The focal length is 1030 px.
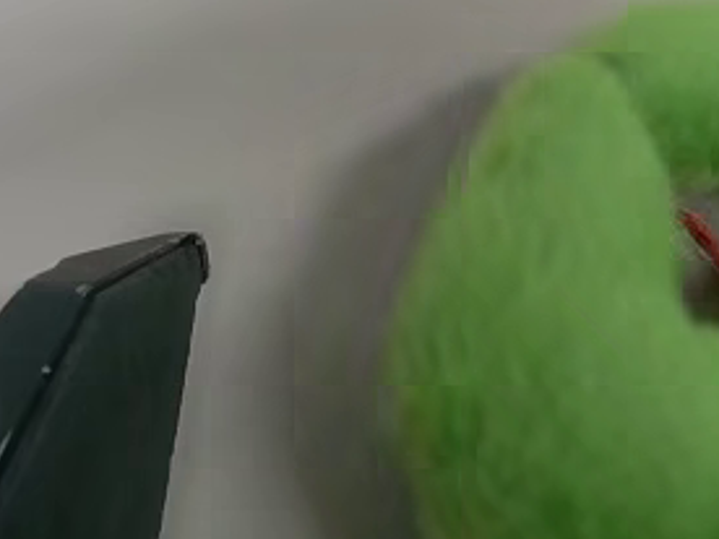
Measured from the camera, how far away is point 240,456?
0.106 metres

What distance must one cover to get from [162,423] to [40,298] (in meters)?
0.017

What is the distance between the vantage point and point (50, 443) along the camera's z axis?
68 mm

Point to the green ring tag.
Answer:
(696, 311)

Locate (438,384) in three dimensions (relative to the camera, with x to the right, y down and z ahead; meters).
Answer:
(0.007, 0.010, 0.087)

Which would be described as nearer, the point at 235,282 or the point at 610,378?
the point at 610,378

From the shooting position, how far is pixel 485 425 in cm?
8.4

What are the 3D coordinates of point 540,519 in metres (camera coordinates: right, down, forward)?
(0.015, 0.020, 0.083)

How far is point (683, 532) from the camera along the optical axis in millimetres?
81

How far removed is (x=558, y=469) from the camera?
0.082 m

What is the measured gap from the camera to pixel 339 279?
0.113 metres

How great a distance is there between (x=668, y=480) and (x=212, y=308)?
0.052 metres

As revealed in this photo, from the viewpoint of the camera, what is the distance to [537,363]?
82 millimetres

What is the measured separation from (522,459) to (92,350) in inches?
1.34

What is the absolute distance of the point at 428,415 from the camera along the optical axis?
0.287 feet
